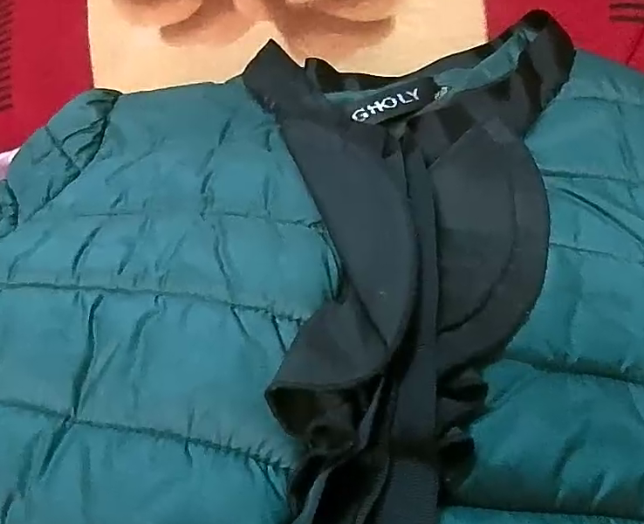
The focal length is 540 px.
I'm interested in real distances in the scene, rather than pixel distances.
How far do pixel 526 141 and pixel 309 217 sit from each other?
0.358ft

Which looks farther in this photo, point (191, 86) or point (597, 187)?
point (191, 86)

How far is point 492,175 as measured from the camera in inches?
8.43

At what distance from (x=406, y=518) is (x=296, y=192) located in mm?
144

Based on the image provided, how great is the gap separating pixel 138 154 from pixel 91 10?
0.17 meters

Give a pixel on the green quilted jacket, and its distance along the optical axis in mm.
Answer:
[118,375], 170 mm

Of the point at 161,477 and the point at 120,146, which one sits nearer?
the point at 161,477

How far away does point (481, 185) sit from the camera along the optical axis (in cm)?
21.1

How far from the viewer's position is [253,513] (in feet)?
0.44

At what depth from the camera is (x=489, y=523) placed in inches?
4.88

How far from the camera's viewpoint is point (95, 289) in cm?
19.8

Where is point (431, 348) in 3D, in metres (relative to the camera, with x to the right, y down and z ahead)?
(0.032, 0.025, 0.156)

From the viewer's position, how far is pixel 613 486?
0.412 ft

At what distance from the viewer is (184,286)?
0.19 metres

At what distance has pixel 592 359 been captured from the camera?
6.21 inches

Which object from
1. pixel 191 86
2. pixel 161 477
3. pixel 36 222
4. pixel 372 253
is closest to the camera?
pixel 161 477

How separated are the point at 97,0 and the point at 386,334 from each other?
0.34 meters

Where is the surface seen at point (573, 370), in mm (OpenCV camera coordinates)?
(80, 32, 155)
